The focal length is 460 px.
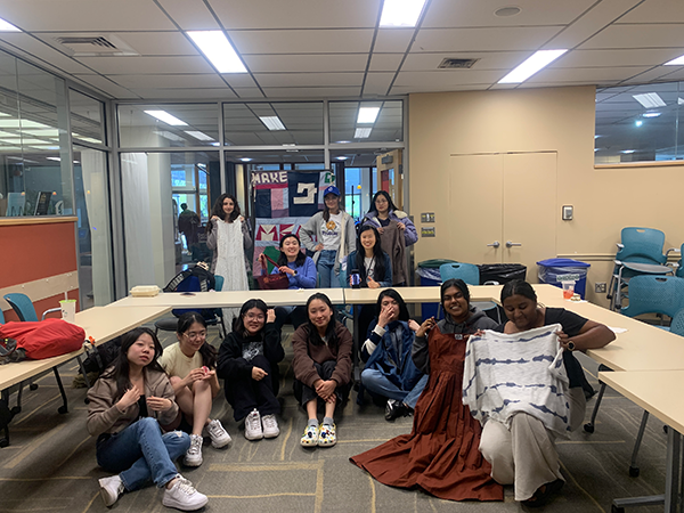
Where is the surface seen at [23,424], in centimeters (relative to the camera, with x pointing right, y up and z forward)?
(-220, -116, 321)

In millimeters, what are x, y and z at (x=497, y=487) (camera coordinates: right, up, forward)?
(766, -1137, 2289)

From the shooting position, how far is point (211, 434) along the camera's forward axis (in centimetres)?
285

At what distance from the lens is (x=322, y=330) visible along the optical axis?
11.2 feet

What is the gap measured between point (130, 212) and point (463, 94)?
15.4 feet

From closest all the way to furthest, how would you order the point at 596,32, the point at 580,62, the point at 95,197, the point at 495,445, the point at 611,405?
the point at 495,445
the point at 611,405
the point at 596,32
the point at 580,62
the point at 95,197

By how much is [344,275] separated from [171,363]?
201cm

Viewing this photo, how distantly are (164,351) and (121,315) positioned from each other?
0.68m

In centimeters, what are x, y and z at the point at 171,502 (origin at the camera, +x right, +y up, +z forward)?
(-82, -118, 222)

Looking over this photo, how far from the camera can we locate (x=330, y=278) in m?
5.14

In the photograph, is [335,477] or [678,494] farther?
[335,477]

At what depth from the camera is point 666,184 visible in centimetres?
591

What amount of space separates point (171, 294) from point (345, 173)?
13.7 ft

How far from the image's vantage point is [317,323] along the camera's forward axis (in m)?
3.34

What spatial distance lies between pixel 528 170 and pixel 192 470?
5211 millimetres

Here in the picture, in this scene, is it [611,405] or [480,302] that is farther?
[480,302]

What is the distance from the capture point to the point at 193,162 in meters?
6.30

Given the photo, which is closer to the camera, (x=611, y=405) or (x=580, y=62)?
(x=611, y=405)

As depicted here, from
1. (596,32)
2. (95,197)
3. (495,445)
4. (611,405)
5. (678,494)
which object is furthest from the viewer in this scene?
(95,197)

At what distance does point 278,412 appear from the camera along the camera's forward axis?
3.13 m

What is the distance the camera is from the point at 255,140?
6336 mm

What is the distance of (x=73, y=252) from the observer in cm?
505

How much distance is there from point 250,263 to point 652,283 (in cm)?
425
